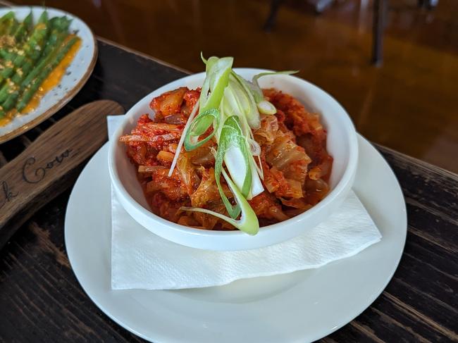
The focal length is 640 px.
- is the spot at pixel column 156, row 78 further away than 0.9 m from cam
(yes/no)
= no
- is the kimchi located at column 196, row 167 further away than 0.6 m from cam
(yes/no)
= no
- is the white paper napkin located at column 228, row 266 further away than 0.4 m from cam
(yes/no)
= no
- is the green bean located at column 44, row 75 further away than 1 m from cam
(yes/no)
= no
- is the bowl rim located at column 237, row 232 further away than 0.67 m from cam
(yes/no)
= no
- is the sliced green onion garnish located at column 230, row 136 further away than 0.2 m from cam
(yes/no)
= yes
